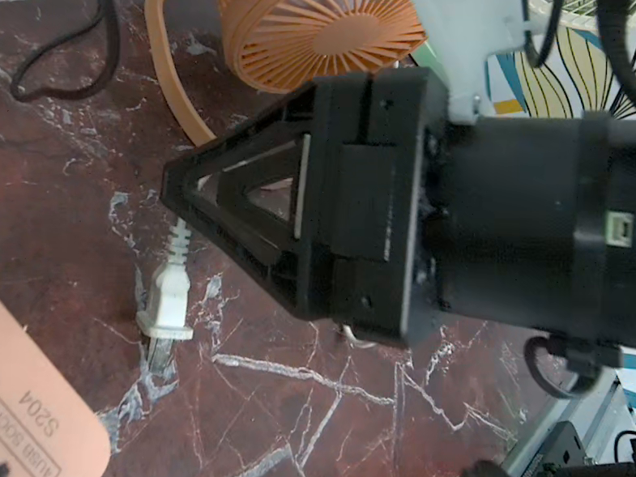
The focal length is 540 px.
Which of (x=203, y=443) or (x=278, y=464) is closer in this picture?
(x=203, y=443)

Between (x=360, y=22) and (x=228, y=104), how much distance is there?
9.2cm

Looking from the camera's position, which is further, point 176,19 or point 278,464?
point 176,19

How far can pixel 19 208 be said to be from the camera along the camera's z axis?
0.20m

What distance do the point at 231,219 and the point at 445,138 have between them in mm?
72

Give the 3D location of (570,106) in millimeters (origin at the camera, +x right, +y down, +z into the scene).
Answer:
(298, -154, 704)

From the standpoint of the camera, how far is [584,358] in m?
0.16

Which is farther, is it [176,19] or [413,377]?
[413,377]

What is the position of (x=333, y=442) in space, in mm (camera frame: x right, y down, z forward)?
(5, 100, 310)

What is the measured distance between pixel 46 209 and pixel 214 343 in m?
0.10

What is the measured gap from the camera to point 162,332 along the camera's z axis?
8.36 inches

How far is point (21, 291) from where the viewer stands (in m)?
0.20

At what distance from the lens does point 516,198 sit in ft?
0.49

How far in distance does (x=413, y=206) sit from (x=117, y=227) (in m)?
0.15

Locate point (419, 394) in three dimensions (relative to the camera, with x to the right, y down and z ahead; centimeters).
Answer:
(6.3, 9.4, 38.9)

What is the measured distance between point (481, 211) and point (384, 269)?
0.03m

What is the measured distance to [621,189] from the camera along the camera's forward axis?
5.58 inches

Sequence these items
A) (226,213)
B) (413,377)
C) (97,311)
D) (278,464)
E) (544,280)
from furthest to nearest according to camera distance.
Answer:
(413,377), (278,464), (97,311), (226,213), (544,280)

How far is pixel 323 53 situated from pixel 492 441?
0.30 m

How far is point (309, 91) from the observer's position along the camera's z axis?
15.7cm

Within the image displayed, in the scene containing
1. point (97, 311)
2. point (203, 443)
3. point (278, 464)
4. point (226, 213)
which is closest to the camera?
point (226, 213)

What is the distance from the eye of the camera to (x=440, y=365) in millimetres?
423

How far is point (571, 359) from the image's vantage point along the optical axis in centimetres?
16.0
